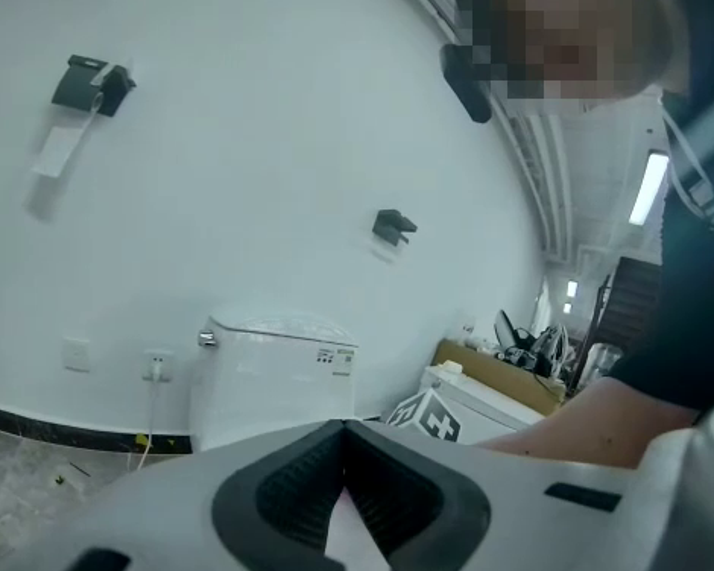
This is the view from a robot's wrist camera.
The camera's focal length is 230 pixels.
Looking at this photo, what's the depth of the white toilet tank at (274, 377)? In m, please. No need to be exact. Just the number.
0.45
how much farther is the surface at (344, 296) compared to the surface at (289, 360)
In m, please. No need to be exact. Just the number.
0.45
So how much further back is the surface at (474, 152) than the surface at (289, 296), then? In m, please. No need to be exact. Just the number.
0.68
